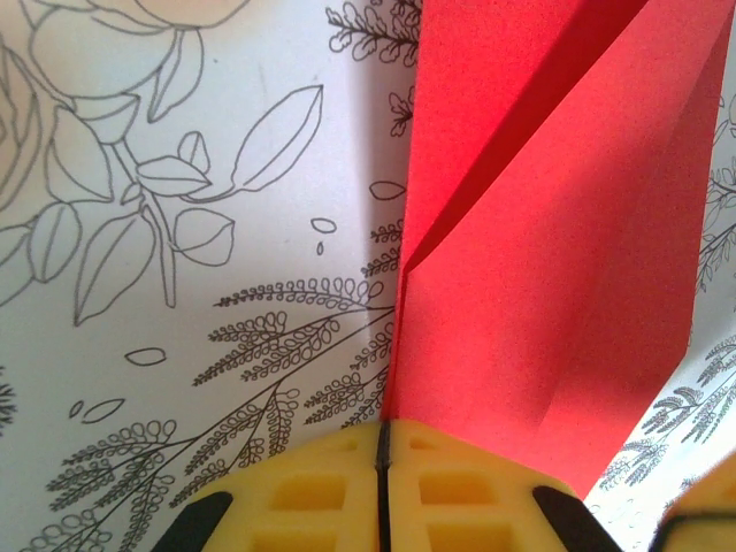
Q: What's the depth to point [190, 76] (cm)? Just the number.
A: 6.2
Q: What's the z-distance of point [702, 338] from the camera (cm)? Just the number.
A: 13.8
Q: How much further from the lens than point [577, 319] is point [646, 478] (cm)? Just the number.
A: 3.9
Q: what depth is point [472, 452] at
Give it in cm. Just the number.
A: 7.3
